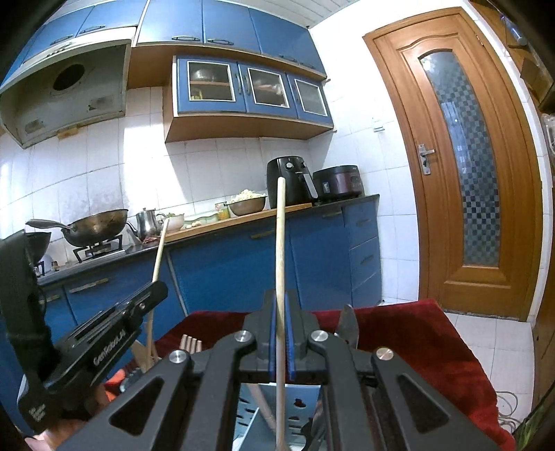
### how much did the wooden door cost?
can't tell from a photo

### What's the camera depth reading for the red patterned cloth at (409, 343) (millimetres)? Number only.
241

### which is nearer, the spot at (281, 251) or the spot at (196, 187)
spot at (281, 251)

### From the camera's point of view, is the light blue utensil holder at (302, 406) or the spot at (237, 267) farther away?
spot at (237, 267)

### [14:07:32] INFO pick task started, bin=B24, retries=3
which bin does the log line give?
bin B24

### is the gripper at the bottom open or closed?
looks nearly closed

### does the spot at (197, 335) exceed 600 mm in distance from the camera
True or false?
False.

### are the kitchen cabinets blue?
yes, the cabinets are blue.

